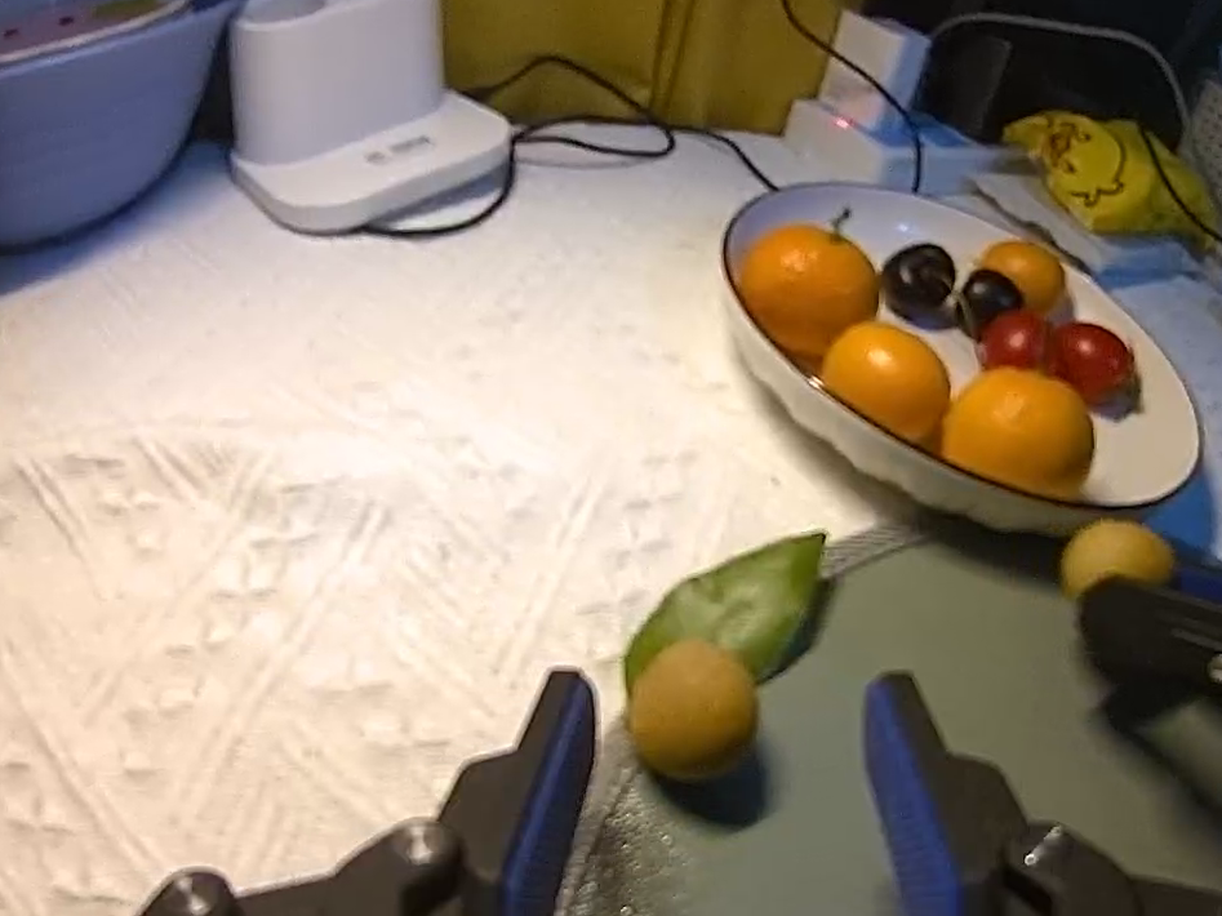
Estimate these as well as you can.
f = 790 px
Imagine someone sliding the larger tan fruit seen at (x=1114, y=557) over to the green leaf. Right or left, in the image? left
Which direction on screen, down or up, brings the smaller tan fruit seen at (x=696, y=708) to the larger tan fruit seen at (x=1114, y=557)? up
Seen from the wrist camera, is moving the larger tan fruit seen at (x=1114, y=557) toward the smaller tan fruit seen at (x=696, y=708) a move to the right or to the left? left
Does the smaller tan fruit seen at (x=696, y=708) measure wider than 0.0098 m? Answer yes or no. yes
